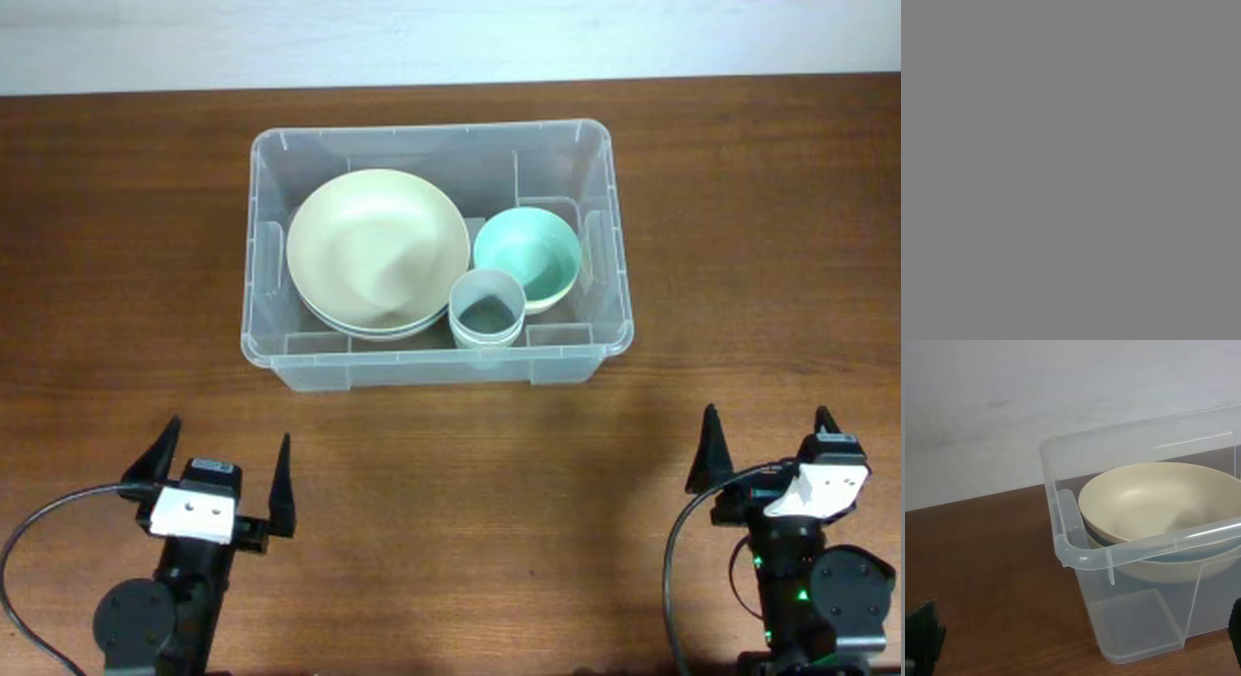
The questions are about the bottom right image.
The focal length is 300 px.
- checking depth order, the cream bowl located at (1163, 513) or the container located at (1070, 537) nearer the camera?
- the container
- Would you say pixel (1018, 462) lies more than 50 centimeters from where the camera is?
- Yep.
